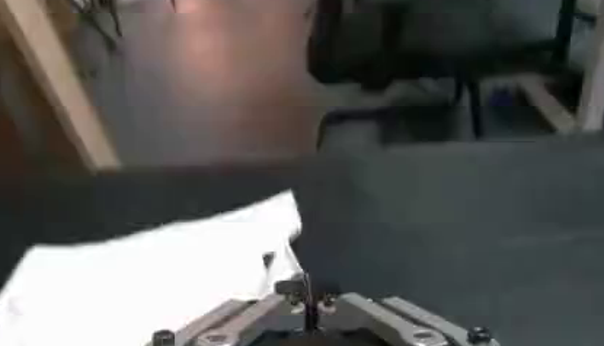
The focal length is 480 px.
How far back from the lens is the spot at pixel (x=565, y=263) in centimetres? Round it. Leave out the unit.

25

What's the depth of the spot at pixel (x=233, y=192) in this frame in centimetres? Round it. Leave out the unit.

35

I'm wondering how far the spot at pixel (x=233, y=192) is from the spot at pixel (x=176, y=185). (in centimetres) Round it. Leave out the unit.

5

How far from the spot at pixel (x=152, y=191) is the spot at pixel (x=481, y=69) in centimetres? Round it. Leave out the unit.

110

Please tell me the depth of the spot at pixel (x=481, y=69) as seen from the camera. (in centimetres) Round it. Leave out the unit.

126

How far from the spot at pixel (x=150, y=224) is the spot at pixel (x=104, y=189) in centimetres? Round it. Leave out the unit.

8

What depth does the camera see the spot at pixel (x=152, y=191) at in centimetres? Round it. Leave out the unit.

36

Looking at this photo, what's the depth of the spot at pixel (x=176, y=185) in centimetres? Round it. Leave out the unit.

37

